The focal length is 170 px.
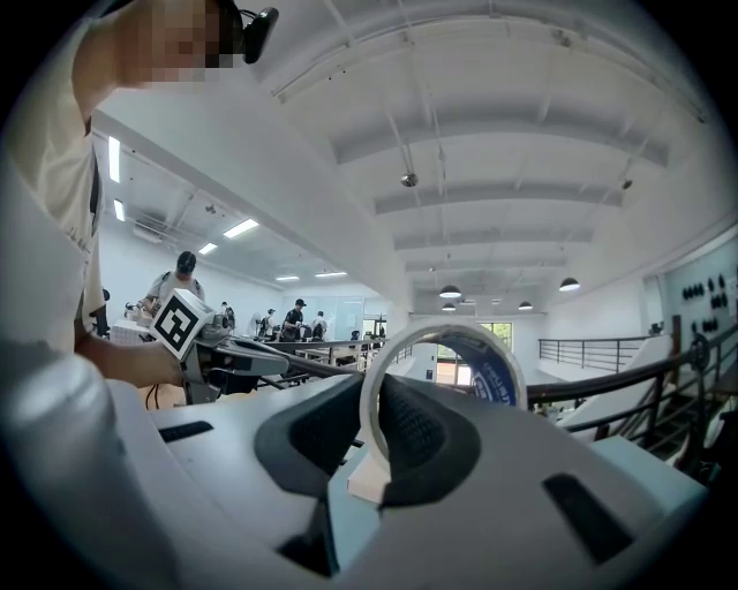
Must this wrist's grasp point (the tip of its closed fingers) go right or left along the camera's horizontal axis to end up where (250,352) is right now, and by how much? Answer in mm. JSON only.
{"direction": "left", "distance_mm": 156}

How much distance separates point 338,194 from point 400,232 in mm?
2304

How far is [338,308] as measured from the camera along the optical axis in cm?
572.3

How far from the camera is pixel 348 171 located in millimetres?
2548

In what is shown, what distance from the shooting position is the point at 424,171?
8.234ft

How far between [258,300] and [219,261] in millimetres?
2121

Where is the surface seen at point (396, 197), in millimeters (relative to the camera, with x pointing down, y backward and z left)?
(-1925, -3258, -519)

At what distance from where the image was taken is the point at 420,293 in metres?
6.847

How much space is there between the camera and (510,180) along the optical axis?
2.264 meters

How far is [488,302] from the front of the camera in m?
5.650

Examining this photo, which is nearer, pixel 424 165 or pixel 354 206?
pixel 424 165

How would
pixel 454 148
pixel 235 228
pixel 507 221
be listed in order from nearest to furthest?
pixel 454 148
pixel 235 228
pixel 507 221

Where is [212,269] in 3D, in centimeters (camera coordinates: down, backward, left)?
(-80.6, -475.3, 540.4)

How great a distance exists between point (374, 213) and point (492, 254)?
370.1 cm

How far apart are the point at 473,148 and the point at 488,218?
189.6cm

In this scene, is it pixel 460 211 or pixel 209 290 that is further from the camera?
pixel 209 290

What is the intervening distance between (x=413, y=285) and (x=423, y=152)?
4.949 m

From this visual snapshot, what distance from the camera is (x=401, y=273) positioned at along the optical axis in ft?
18.606

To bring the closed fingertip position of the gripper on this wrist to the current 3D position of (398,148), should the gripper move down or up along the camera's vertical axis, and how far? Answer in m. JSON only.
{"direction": "up", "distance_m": 1.932}

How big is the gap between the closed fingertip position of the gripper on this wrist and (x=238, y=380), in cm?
22.3

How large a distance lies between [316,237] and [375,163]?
162.1cm

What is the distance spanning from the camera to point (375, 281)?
3776 millimetres

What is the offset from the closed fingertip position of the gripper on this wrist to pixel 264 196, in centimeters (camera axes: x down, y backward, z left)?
(-95.6, -126.2, 98.5)

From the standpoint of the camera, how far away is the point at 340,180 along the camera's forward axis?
2457mm

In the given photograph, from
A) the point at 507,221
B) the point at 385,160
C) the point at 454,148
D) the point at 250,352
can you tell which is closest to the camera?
the point at 250,352

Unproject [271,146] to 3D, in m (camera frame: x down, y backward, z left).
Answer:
(-1.480, -1.320, 1.003)

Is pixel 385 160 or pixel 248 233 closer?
pixel 385 160
